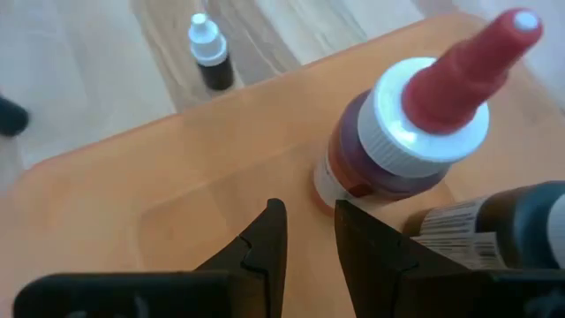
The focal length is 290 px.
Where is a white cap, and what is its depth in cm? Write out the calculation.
Position in the image: (208, 45)
Edge pixels: (190, 42), (223, 36)
Apparent span = sqrt((223 - 190)**2 + (42 - 36)**2) = 34 px
Physical span ~ 1.6 cm
Distance = focal length * physical span / apparent span = 290 * 1.6 / 34 = 13.6 cm
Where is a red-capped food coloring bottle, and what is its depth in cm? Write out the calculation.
Position in the image: (412, 124)
Edge pixels: (390, 67), (467, 155)
Apparent span = sqrt((467 - 390)**2 + (155 - 67)**2) = 117 px
Physical span ~ 2.7 cm
Distance = focal length * physical span / apparent span = 290 * 2.7 / 117 = 6.7 cm
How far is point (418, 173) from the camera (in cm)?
7.1
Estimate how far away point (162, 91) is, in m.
0.173
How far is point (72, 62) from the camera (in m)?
0.176
